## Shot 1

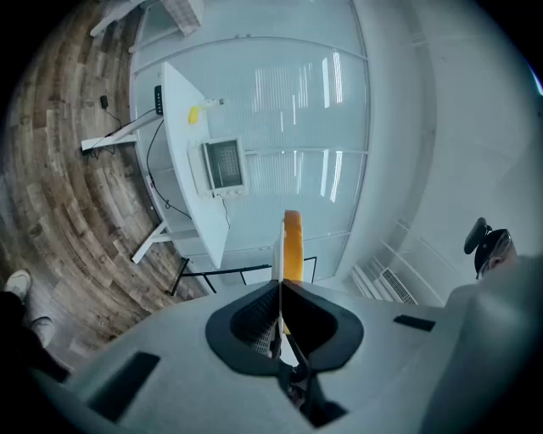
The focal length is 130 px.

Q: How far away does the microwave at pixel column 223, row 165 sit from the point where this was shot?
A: 1.02 meters
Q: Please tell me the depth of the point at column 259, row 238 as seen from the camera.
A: 1.49 meters
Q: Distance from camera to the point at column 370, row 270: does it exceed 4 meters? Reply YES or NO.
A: NO
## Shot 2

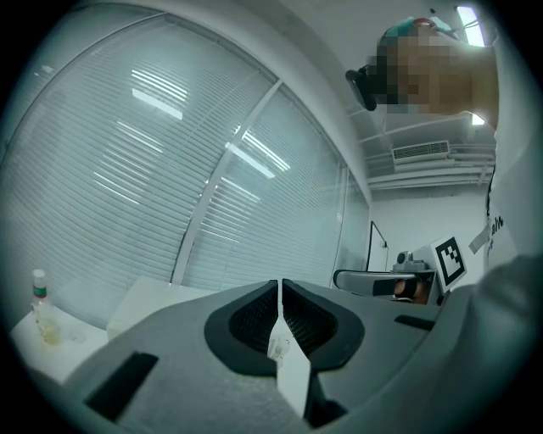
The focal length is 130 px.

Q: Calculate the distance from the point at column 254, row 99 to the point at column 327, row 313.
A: 0.86 meters
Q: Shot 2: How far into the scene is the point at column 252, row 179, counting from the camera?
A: 0.55 meters
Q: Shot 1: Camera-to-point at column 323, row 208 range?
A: 1.44 meters
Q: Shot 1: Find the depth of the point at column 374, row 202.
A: 1.47 meters
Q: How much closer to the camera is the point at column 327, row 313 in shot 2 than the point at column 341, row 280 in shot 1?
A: 2.21 meters
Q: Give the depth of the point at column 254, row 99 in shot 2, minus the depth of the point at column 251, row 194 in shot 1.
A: -0.68 meters
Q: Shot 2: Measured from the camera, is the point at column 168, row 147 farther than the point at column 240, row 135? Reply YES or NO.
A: NO
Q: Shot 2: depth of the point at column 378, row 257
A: 1.09 meters
